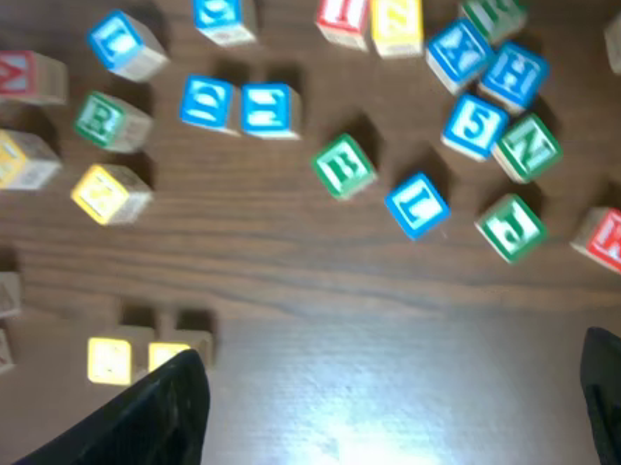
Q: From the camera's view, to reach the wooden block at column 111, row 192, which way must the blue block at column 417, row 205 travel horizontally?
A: left
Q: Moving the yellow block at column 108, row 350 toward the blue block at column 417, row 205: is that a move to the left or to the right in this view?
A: right
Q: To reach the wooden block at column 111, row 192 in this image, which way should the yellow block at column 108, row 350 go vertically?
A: up
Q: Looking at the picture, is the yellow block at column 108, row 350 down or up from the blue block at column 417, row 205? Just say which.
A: down
